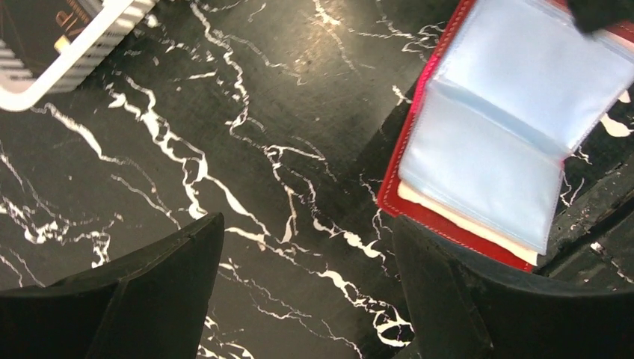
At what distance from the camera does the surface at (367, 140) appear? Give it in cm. 21.0
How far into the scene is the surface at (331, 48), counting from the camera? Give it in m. 0.197
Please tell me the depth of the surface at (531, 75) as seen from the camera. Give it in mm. 182
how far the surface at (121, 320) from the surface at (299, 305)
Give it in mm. 192
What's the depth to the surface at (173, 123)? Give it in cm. 21.8
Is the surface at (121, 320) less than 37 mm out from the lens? no
